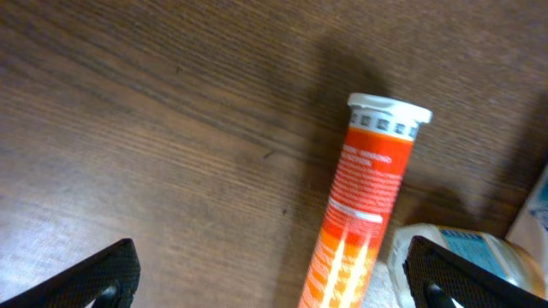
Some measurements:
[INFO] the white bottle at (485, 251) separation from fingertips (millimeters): 100
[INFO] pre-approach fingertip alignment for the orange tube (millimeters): 46 right and 36 up
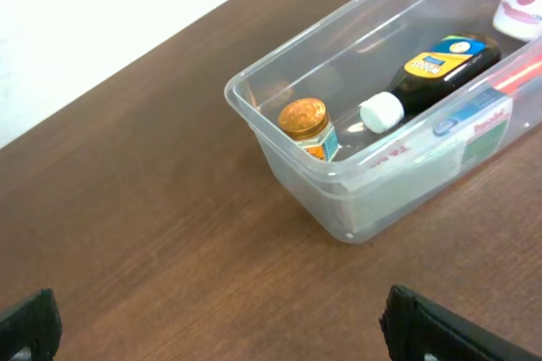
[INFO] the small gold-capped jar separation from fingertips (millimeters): 206
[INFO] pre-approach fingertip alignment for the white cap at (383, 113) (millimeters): 130 right and 6 up
